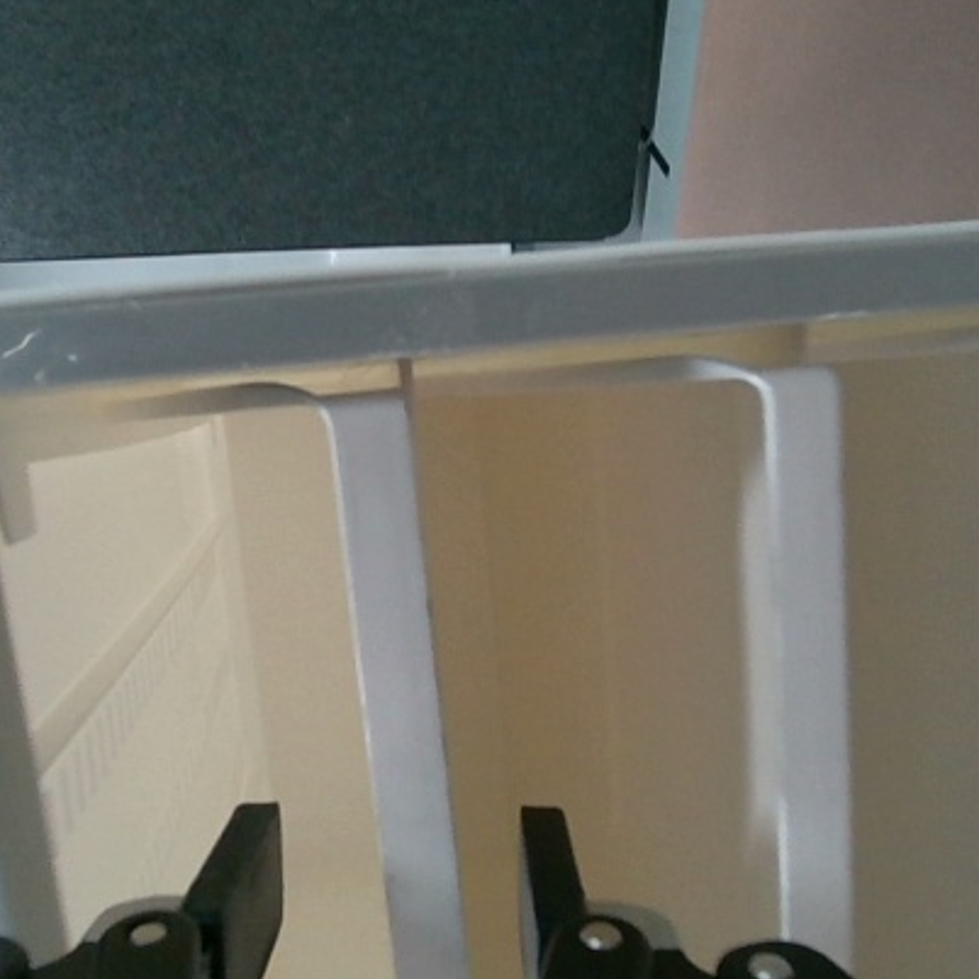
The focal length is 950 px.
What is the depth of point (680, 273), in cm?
13.1
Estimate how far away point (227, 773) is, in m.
0.303
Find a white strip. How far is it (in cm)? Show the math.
Pixel: (385, 673)
Opposite edges: (369, 759), (443, 749)
Size in the image = √((443 − 369)² + (759 − 749)²) = 75 px
True size ≈ 1.1 cm
Distance from the camera = focal length × true size ÷ size in the image = 950 × 1.1 ÷ 75 = 13.9 cm
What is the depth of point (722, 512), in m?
0.170
